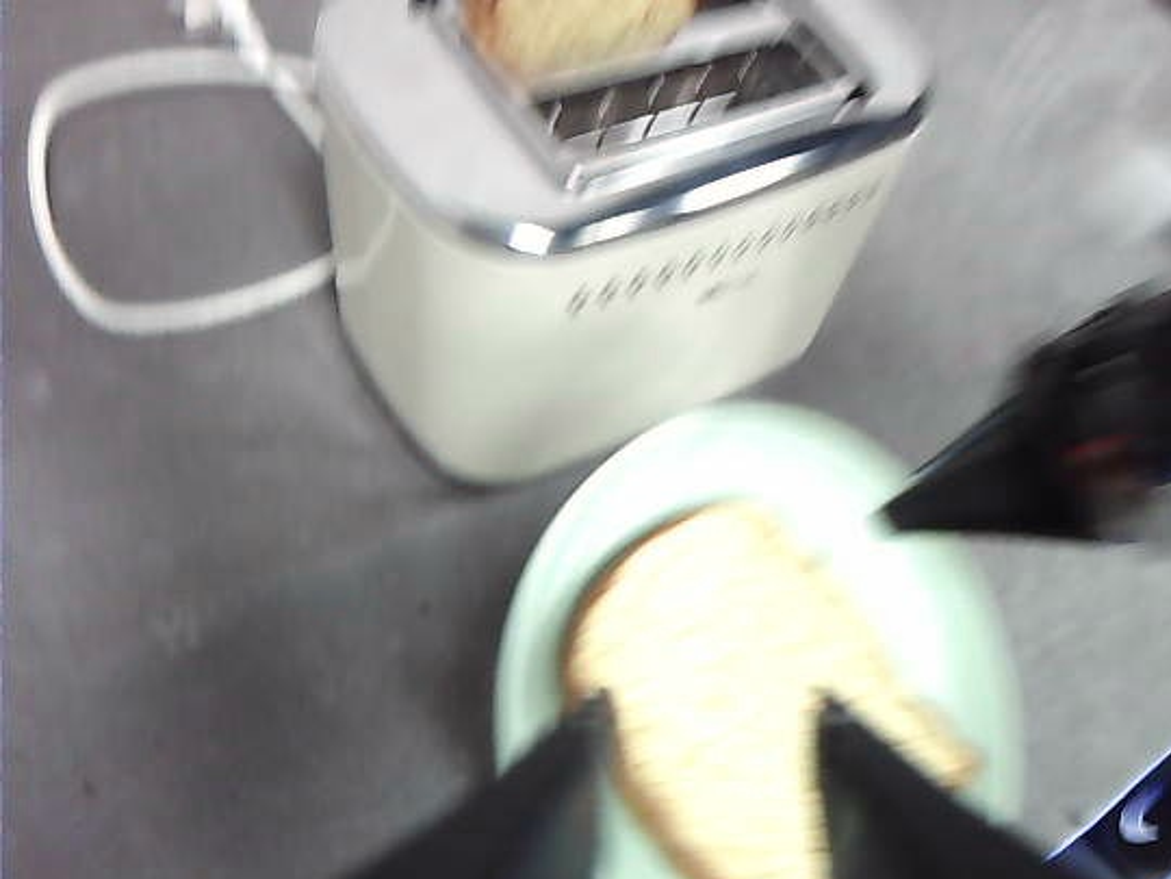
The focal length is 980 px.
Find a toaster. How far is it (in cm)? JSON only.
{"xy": [588, 285], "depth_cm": 37.3}
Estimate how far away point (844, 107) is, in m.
0.418
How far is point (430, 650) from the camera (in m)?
0.447
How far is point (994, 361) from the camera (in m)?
0.624
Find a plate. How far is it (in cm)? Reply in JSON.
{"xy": [911, 630], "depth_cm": 47.3}
